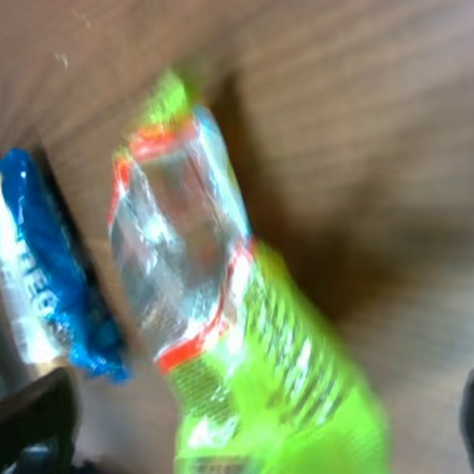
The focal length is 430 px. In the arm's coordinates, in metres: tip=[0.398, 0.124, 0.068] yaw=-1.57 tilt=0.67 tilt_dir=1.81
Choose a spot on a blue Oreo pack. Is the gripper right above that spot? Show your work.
Blue Oreo pack: pixel (66, 300)
Going straight down, the gripper lands at: (407, 240)
Error right in the picture ≈ -0.227 m
Error up in the picture ≈ -0.131 m
Picture right, in the arm's axes = (cos(yaw), sin(yaw)) = (cos(-1.57), sin(-1.57)) = (0.001, -1.000)
Picture up, in the arm's axes = (-sin(yaw), cos(yaw)) = (1.000, 0.001)
Move = error right × picture right + error up × picture up = -0.227 × (0.001, -1.000) + (-0.131) × (1.000, 0.001) = (-0.131, 0.227) m
Goal = tip + move = (0.398, 0.124) + (-0.131, 0.227) = (0.267, 0.351) m
Distance to move = √((-0.131)² + 0.227²) = 0.262 m
Lined up (within 0.02 m)? 0.262 ≥ 0.02, so no
